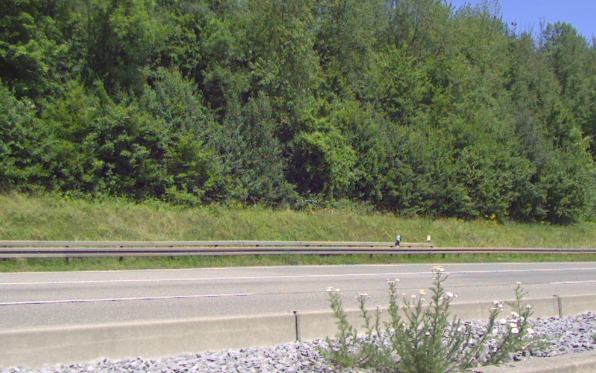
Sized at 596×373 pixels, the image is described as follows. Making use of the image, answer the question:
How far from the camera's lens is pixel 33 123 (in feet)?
91.9

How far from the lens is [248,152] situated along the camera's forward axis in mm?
33043

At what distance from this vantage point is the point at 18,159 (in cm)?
2571

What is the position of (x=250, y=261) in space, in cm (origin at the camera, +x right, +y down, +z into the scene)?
(-188, 281, 2300)

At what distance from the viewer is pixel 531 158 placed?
50.2 metres

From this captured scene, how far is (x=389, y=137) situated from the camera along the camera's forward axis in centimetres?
3997

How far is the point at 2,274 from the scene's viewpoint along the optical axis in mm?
14998

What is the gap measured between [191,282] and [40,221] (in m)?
11.5

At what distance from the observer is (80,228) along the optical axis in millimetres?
23699

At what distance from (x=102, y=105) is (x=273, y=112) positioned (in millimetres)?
11411

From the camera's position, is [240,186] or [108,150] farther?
[240,186]

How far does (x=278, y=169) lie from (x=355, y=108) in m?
7.92

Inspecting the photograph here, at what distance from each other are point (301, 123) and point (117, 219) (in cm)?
1485

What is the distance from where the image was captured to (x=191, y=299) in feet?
36.7

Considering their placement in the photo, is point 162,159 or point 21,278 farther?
point 162,159

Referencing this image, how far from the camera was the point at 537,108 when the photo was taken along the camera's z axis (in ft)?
186

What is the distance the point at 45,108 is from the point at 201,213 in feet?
28.8

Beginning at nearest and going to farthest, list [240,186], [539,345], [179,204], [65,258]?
1. [539,345]
2. [65,258]
3. [179,204]
4. [240,186]

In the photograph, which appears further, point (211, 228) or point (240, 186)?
point (240, 186)

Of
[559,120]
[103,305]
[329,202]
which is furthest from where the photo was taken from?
[559,120]

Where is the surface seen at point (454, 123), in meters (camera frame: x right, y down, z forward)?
(11.12, -4.33, 44.47)

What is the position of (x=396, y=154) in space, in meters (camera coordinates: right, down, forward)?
(6.35, -1.97, 39.95)

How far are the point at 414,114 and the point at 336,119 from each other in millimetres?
9927
